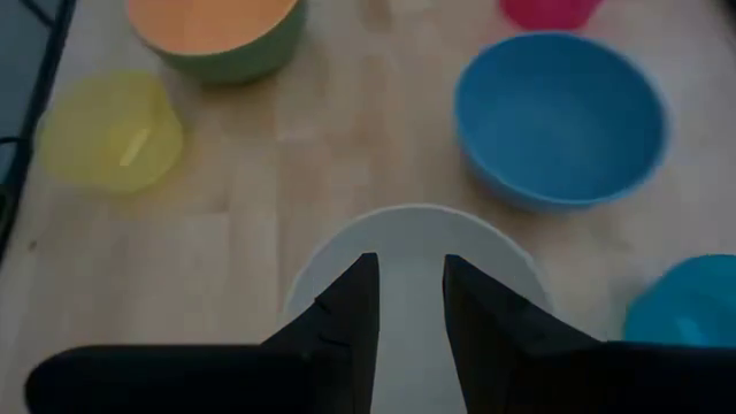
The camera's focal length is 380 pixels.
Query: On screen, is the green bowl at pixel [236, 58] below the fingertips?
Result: No.
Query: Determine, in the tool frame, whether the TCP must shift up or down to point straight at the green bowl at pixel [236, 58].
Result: For pointing at the green bowl at pixel [236, 58], the required vertical shift in the gripper frame is up.
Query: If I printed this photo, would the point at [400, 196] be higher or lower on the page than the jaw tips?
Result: The point at [400, 196] is higher in the photo.
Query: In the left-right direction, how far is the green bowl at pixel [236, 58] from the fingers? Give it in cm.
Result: For the green bowl at pixel [236, 58]: 13.1cm to the left.
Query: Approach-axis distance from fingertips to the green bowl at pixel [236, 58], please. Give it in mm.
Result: Looks like 262mm.
